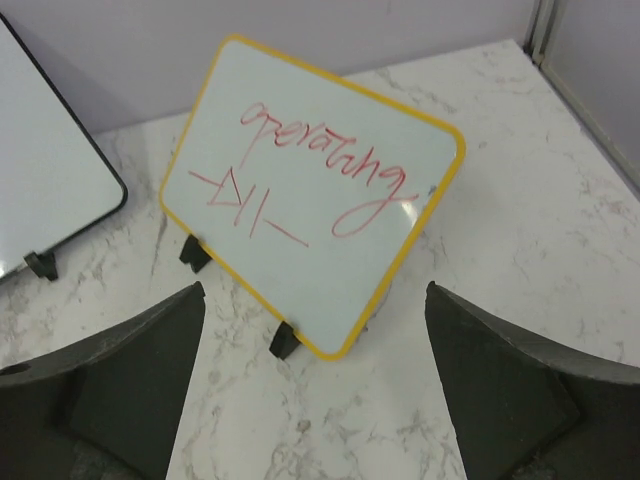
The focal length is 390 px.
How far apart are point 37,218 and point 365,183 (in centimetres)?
39.9

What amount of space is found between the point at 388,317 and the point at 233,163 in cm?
21.6

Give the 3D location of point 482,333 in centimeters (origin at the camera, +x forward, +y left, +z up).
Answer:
(9.8, -4.2, -2.3)

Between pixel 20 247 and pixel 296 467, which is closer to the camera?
pixel 296 467

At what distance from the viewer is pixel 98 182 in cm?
47.5

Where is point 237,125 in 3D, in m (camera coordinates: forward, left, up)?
(0.398, 0.082, 0.118)

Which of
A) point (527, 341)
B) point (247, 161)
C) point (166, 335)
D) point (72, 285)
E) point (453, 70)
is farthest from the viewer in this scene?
point (453, 70)

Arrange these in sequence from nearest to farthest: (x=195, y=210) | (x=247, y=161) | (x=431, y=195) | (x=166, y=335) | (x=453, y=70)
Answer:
1. (x=166, y=335)
2. (x=431, y=195)
3. (x=247, y=161)
4. (x=195, y=210)
5. (x=453, y=70)

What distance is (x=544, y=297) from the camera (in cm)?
34.5

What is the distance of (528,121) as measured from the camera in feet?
1.537

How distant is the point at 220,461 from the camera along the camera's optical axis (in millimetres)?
319

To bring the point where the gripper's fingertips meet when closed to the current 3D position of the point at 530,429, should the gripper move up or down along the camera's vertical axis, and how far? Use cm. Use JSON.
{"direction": "down", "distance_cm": 1.7}

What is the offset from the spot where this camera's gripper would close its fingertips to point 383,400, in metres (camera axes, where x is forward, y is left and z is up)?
(0.173, -0.056, -0.111)

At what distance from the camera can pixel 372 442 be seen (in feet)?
1.007

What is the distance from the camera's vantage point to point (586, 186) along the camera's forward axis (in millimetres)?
402

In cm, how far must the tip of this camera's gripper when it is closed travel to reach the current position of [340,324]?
17.7

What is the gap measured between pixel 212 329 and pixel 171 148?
0.997ft

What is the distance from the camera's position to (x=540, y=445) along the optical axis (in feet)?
0.240

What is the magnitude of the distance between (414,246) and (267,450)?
0.232 meters

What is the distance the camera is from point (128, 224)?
1.620ft

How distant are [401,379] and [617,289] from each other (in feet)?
0.675

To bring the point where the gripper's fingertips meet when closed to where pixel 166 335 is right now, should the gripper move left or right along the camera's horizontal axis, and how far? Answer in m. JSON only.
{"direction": "left", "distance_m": 0.042}

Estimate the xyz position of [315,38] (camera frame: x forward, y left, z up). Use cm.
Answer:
(54.5, 0.3, 28.4)

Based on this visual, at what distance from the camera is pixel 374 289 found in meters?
0.304

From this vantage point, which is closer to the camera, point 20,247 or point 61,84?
point 20,247

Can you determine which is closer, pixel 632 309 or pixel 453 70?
pixel 632 309

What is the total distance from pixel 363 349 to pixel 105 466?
286mm
